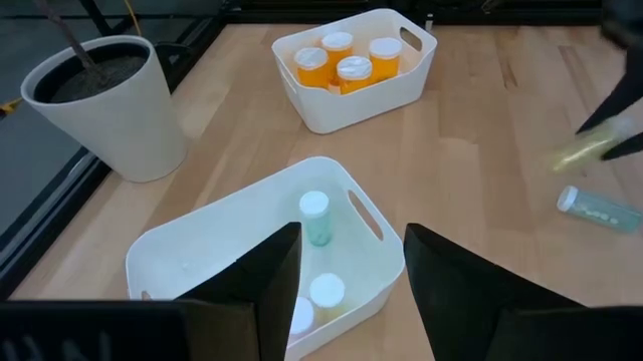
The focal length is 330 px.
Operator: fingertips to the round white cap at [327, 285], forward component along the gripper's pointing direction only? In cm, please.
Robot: Roughly 11.0 centimeters.
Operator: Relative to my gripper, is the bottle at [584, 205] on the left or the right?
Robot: It's right for the bottle at [584, 205].
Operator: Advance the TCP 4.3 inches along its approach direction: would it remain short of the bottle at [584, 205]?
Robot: Yes.
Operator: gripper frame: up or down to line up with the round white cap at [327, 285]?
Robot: You'd move down.
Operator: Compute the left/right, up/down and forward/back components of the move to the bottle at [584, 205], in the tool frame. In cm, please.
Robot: Go 25.5 centimeters to the right, 7.7 centimeters down and 20.7 centimeters forward.
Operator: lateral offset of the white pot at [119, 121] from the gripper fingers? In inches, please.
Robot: Approximately 8.9 inches to the left.
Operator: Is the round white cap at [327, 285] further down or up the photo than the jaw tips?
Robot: In the photo, the round white cap at [327, 285] appears further down.
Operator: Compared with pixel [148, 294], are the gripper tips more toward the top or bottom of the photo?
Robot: The gripper tips are nearer the top of the photo than pixel [148, 294].
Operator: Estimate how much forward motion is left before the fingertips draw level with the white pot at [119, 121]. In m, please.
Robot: Still 0.243 meters.
